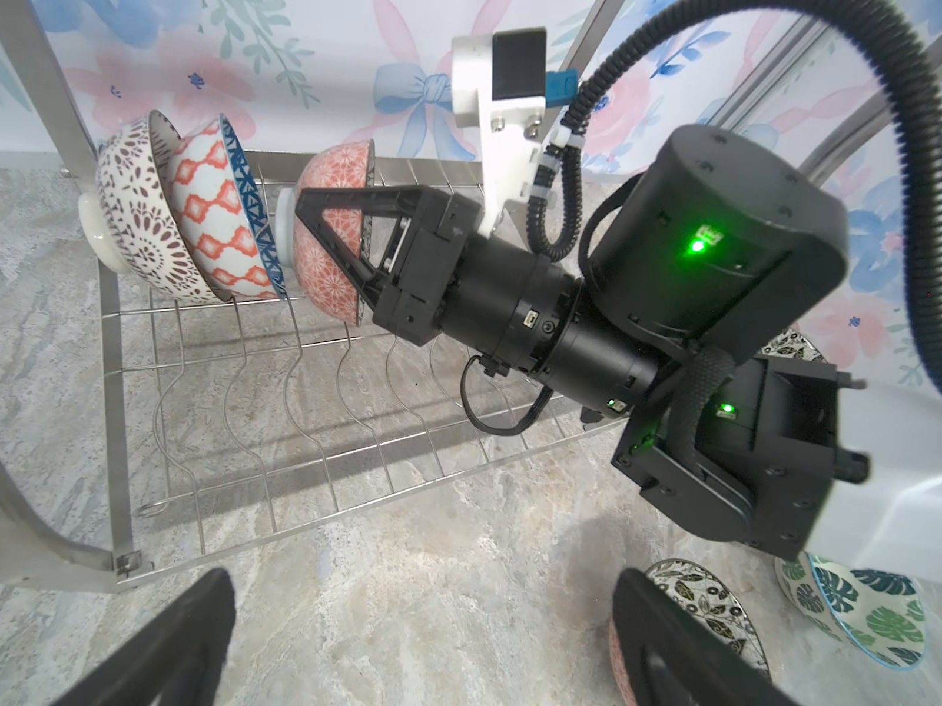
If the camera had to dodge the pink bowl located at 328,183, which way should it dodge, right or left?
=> right
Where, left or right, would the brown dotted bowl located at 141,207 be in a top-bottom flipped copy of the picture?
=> left
